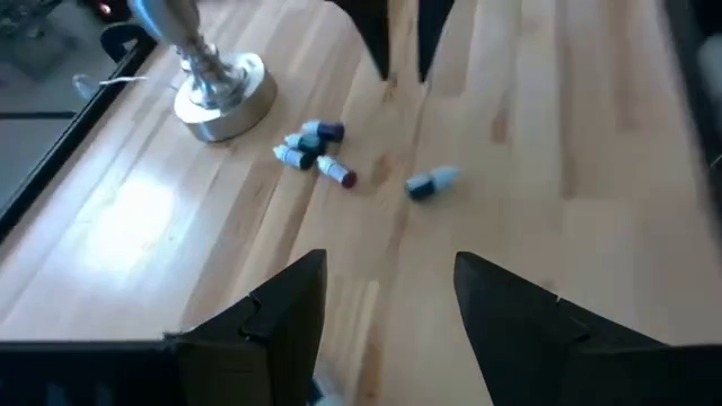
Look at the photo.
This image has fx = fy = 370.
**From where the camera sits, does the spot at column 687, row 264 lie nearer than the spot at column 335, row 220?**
yes

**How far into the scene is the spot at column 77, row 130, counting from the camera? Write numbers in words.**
fifty-three centimetres

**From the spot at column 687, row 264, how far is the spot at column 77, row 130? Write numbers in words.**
seventy-two centimetres

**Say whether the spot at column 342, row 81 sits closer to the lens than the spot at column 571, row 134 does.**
no

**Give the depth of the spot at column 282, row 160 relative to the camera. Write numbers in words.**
thirty-nine centimetres

